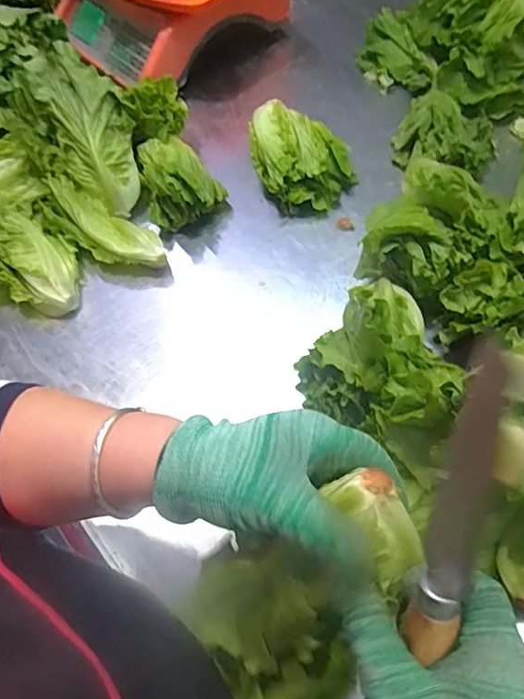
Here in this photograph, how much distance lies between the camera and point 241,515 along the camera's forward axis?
240 mm

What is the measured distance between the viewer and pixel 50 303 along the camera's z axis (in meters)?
0.582

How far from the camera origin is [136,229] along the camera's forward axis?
0.615m

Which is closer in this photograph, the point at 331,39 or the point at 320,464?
the point at 320,464

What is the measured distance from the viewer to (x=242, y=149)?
740 mm

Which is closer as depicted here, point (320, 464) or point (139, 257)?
point (320, 464)

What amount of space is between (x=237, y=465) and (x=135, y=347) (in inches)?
13.78

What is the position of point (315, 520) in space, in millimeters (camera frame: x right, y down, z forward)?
(23, 75, 224)

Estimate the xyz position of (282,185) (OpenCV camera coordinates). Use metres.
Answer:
(0.025, -0.199, 0.631)

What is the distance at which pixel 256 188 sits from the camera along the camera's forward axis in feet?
2.261

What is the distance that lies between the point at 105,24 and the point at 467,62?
52.8cm

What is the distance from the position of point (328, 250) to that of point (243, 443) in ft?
1.353

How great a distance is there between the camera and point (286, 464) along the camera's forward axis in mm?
245

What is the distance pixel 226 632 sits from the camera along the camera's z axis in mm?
281

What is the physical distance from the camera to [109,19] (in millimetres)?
781

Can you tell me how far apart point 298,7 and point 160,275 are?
1.910ft

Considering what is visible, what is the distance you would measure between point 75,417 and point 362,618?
187 mm

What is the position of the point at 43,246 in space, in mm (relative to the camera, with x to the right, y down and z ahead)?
(-245, -116, 594)

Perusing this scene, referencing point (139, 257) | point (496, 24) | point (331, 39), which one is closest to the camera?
point (139, 257)

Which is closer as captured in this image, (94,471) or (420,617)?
(420,617)

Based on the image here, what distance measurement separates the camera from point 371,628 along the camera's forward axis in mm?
214

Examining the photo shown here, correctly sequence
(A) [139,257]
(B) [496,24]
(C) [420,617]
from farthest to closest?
1. (B) [496,24]
2. (A) [139,257]
3. (C) [420,617]

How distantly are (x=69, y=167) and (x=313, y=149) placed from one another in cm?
29.4
